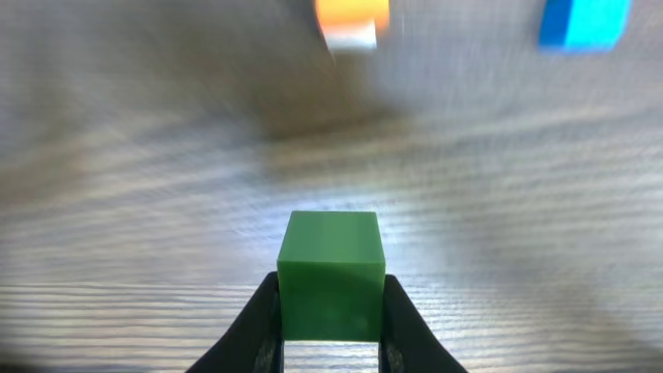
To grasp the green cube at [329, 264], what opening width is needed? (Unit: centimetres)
2.4 cm.
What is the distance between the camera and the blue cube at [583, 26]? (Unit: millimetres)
168 mm.
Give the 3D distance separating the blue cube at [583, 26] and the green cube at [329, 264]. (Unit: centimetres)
18.5 cm.
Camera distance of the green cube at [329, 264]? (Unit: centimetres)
7.6 cm.
